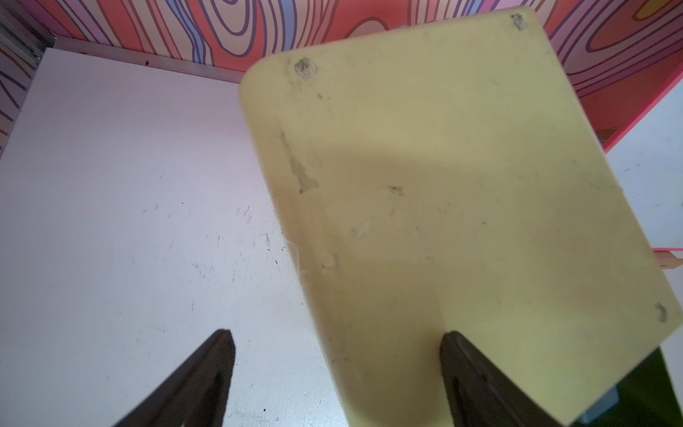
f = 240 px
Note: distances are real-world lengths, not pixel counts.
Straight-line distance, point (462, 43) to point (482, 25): 21 millimetres.
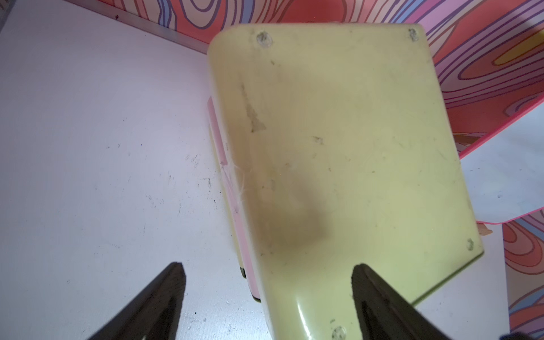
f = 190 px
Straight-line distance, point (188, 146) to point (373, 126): 273 millimetres.
